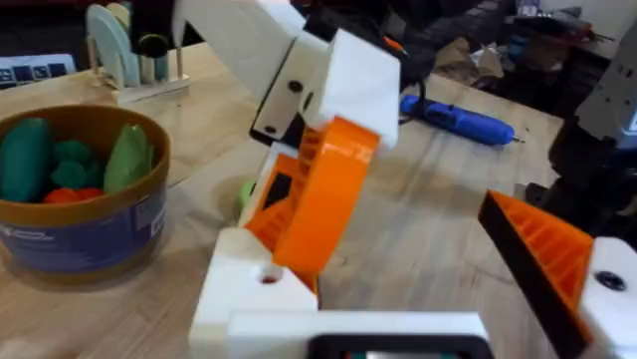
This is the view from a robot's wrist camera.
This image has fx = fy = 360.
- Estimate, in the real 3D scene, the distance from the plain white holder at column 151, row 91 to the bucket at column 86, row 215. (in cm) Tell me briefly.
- About 37.2 centimeters.
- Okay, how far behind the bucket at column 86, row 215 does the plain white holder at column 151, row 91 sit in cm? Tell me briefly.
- The plain white holder at column 151, row 91 is farther by 31.9 centimeters.
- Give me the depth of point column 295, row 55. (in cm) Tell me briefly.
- The camera is 19.4 centimeters from point column 295, row 55.
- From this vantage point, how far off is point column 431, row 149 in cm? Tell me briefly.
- Approximately 60.2 centimeters.
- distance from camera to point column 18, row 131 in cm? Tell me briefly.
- Depth: 28.7 centimeters.
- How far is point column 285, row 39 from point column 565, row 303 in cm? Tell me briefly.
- Straight line: 17.2 centimeters.
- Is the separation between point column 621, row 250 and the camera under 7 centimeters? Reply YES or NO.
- NO
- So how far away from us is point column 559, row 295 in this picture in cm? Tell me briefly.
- The camera is 11.4 centimeters from point column 559, row 295.
